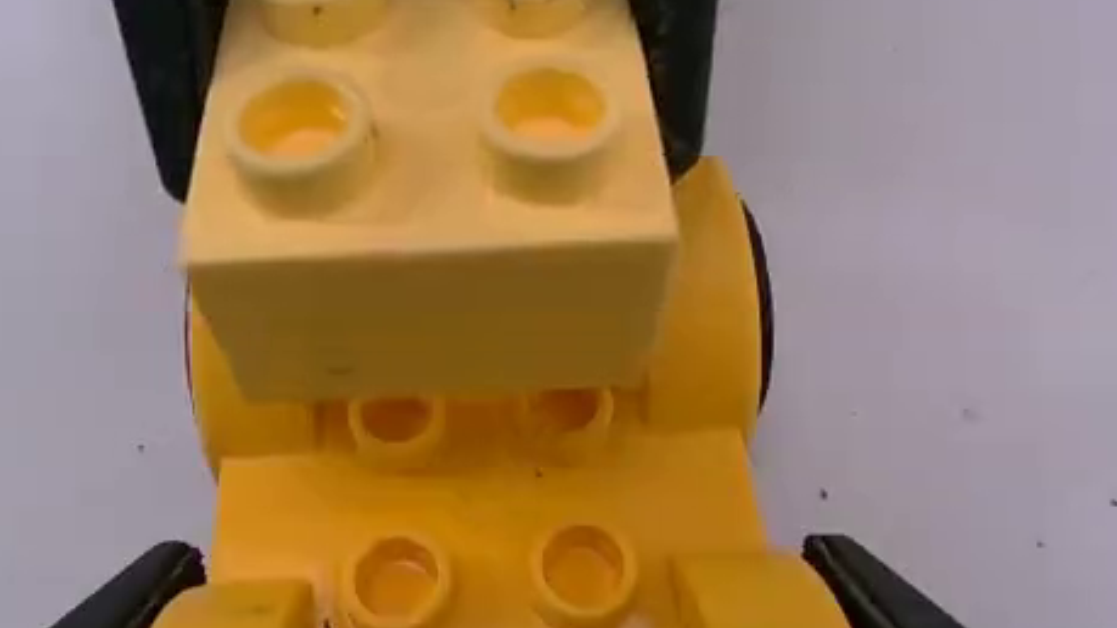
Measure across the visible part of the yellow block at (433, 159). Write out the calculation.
Actual span ≈ 3.3 cm
Edges: (194, 169), (661, 151)
Span in the image = sqrt((661 - 194)^2 + (169 - 151)^2) = 467 px
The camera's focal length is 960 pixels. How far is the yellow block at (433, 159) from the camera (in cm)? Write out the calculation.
Distance from the camera = focal length * actual span / span in the image = 960 * 3.3 / 467 = 6.8 cm
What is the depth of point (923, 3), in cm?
16.8
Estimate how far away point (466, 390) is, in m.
0.079
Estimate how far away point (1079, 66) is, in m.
0.157
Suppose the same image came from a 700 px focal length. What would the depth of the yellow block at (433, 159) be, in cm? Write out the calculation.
Distance from the camera = focal length * actual span / span in the image = 700 * 3.3 / 467 = 4.9 cm
